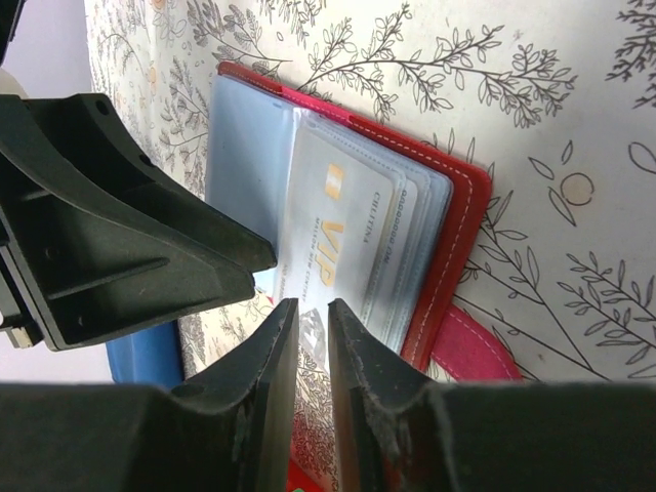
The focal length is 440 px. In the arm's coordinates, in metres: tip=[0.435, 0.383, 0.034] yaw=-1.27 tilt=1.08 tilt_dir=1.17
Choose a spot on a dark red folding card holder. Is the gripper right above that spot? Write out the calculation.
Dark red folding card holder: at (472, 183)
Spot straight below the gripper: (371, 289)
Offset right in the picture: about 0.041 m
Offset up in the picture: about 0.043 m
Picture right, in the arm's axes = (cos(yaw), sin(yaw)) = (cos(-1.27), sin(-1.27)) = (0.296, -0.955)
Picture up, in the arm's axes = (-sin(yaw), cos(yaw)) = (0.955, 0.296)
Move = offset right * picture right + offset up * picture up = 0.041 * (0.296, -0.955) + 0.043 * (0.955, 0.296) = (0.053, -0.026) m
New position = tip + move = (0.435, 0.383) + (0.053, -0.026) = (0.488, 0.357) m
Length of the move = sqrt(0.053^2 + (-0.026)^2) = 0.059 m
Lined up (within 0.02 m)? 0.059 >= 0.02, so no
